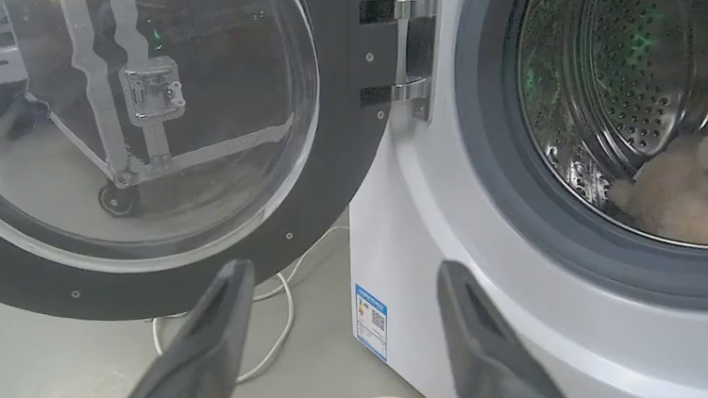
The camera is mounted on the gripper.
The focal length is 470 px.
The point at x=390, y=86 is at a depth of 461 mm.
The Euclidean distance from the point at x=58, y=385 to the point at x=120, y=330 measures 139 mm.
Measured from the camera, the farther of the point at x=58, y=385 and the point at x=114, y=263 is the point at x=58, y=385.
